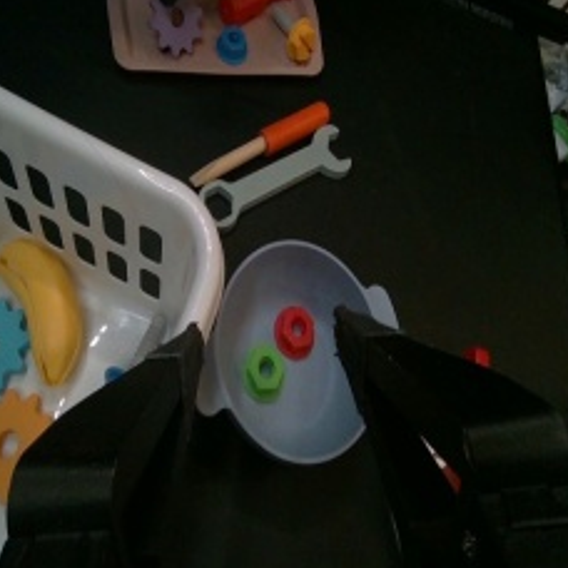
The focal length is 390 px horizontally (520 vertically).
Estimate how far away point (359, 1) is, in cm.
47.7
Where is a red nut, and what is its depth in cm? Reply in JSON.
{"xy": [295, 330], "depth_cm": 31.6}
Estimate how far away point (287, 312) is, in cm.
31.2
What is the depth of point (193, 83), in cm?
39.0
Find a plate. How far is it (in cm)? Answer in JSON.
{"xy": [310, 412], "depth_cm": 30.2}
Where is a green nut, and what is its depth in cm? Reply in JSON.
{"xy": [265, 372], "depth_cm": 30.1}
